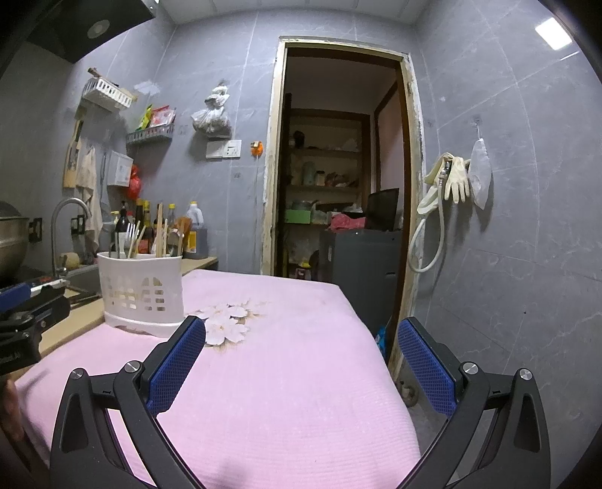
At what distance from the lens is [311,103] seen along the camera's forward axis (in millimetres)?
2058

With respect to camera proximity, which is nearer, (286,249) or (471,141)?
(471,141)

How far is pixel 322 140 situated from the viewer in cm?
222.1

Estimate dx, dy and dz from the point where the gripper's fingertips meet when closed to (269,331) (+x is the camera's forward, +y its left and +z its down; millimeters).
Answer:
(248, 51, 101)

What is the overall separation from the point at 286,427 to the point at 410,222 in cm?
109.4

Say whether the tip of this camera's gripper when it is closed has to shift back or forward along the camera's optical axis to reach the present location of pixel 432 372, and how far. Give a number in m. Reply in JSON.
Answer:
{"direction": "back", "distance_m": 0.060}

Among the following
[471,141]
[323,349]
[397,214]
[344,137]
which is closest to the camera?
[323,349]

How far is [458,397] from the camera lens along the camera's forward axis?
52mm

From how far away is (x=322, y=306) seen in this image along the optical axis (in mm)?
498

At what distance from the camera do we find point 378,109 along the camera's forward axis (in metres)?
1.844

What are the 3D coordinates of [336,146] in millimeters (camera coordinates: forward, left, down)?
(2222, -399, -1097)

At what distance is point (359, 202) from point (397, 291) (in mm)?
1283

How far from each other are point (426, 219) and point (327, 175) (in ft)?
4.817

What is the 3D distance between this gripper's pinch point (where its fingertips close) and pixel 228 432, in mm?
149

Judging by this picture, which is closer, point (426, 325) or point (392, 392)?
point (392, 392)

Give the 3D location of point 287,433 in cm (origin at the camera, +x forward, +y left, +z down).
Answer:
(16.6, 1.0, 17.0)

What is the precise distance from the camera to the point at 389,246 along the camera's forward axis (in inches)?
55.37

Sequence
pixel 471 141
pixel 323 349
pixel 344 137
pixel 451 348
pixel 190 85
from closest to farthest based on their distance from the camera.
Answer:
1. pixel 323 349
2. pixel 471 141
3. pixel 451 348
4. pixel 190 85
5. pixel 344 137

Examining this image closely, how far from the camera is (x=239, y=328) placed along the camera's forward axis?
1.247 ft

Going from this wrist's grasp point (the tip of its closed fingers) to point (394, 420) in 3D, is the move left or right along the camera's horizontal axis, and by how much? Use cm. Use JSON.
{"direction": "right", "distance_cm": 9.9}

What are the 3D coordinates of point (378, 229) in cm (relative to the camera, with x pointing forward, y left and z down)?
(163.2, -58.6, -16.2)

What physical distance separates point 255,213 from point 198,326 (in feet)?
3.121

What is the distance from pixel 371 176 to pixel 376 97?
0.852 m

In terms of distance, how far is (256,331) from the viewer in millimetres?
376

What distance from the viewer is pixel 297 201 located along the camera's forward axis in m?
2.229

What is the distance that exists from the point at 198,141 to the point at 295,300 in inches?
35.97

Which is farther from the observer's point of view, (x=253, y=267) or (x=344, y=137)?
(x=344, y=137)
